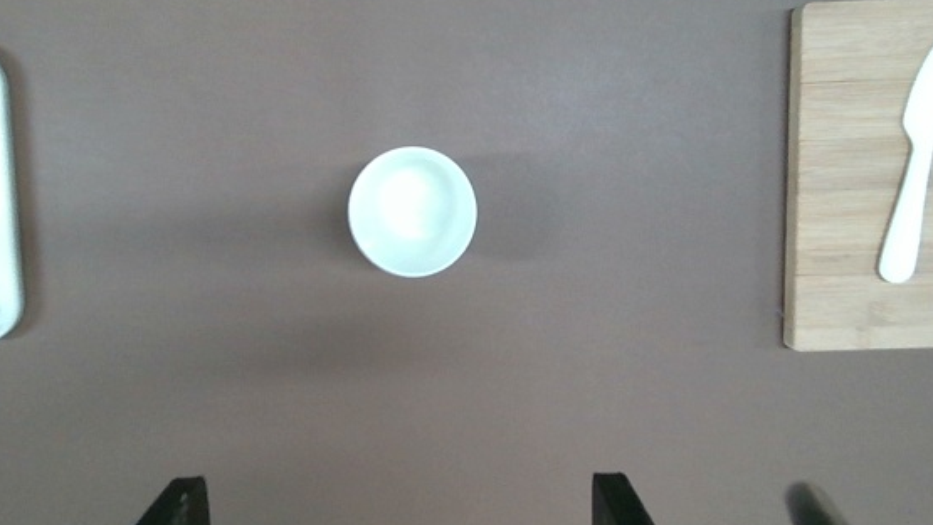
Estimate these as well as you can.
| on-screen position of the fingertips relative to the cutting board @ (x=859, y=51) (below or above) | below |
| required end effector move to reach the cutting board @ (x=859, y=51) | 291 mm right / 158 mm up / 283 mm forward |
